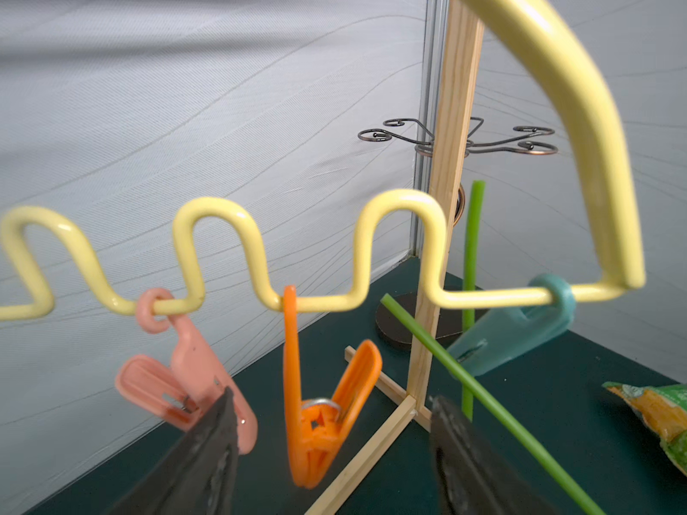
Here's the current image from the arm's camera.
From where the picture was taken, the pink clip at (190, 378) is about 9.3 centimetres away.
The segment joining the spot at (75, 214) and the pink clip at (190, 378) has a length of 32.0 centimetres.
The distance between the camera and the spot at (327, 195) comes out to 52.0 centimetres.
